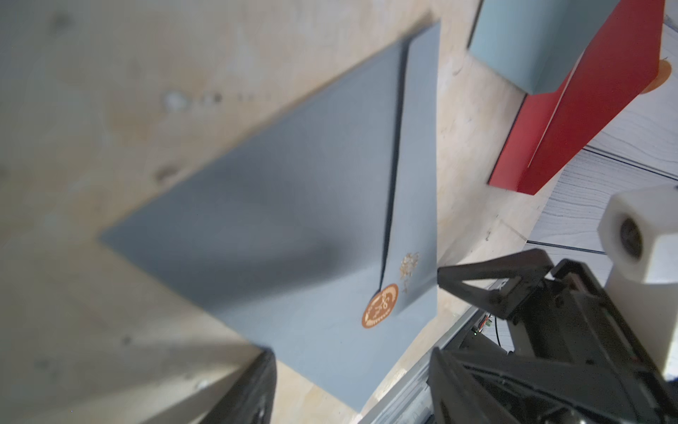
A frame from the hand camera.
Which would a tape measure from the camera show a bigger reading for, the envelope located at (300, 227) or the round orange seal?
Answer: the round orange seal
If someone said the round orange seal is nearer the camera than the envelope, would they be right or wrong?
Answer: wrong
